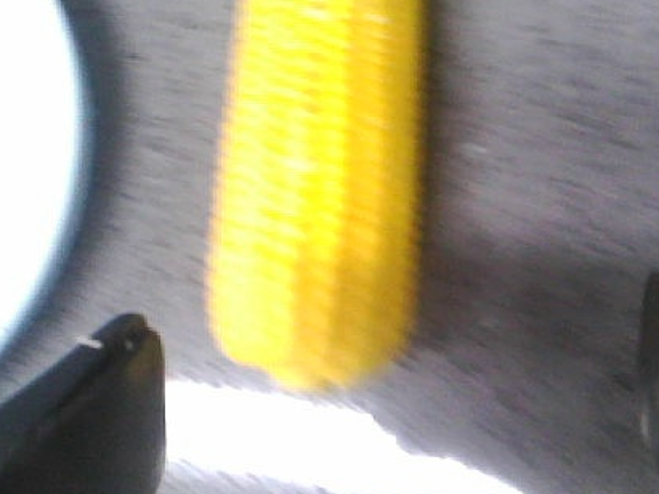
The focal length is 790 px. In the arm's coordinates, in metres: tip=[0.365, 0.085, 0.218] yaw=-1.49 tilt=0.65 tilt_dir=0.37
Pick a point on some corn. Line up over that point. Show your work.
Corn: pixel (311, 268)
Going straight down, the gripper lands at: (489, 364)
Gap right in the picture ≈ -0.034 m
Gap up in the picture ≈ 0.022 m
Picture right, in the arm's axes = (cos(yaw), sin(yaw)) = (cos(-1.49), sin(-1.49)) = (0.081, -0.997)
Picture up, in the arm's axes = (-sin(yaw), cos(yaw)) = (0.997, 0.081)
Move = gap right * picture right + gap up * picture up = -0.034 * (0.081, -0.997) + 0.022 * (0.997, 0.081) = (0.019, 0.036) m
Goal = tip + move = (0.365, 0.085) + (0.019, 0.036) = (0.384, 0.121) m
Distance to move = sqrt(0.019^2 + 0.036^2) = 0.041 m
Lined up before the move (within 0.02 m)? 0.041 >= 0.02, so no
